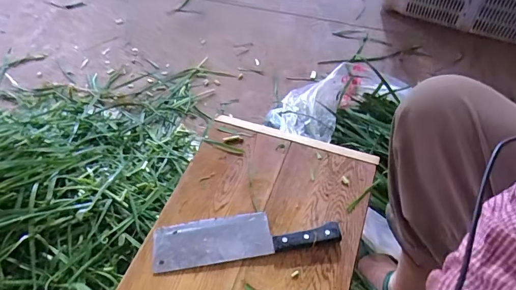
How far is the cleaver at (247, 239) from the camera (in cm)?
55.8
